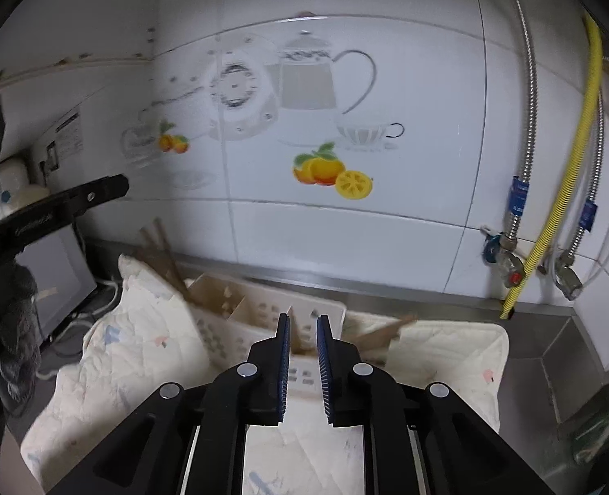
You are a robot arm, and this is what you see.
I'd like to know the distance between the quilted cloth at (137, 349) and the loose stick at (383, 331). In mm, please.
Best guess: 425 millimeters.

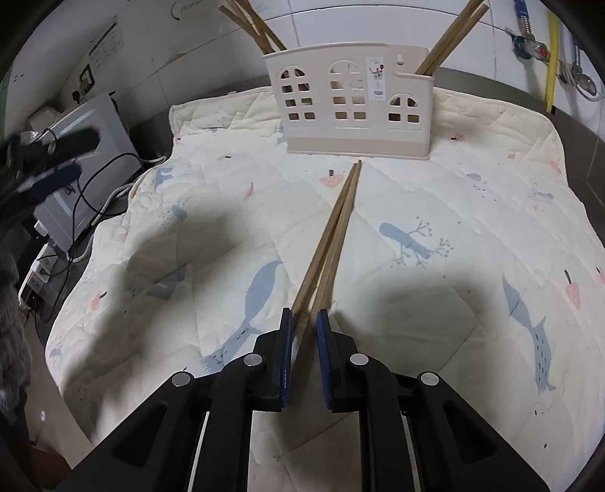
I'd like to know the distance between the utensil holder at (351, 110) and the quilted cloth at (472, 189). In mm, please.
Best guess: 160 millimeters.

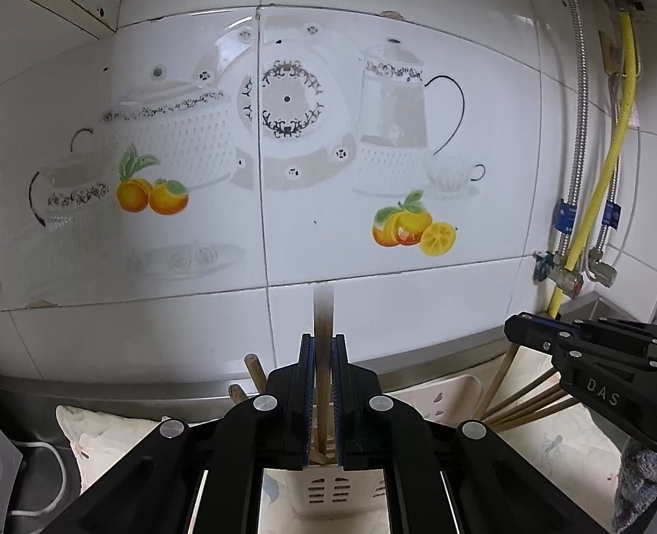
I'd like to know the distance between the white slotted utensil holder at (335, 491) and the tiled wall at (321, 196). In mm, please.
Best guess: 261 millimeters.

